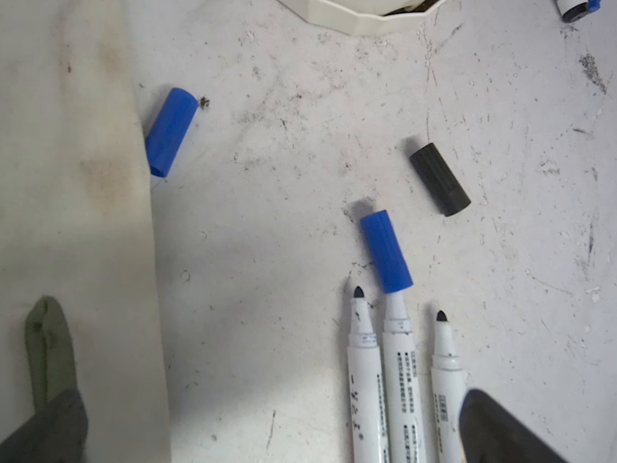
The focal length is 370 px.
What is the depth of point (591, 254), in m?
0.212
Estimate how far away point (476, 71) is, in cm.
21.7
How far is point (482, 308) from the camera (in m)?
0.186
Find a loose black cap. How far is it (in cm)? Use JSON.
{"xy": [439, 180], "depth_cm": 18.1}
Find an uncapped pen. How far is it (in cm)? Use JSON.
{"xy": [364, 390], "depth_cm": 15.0}
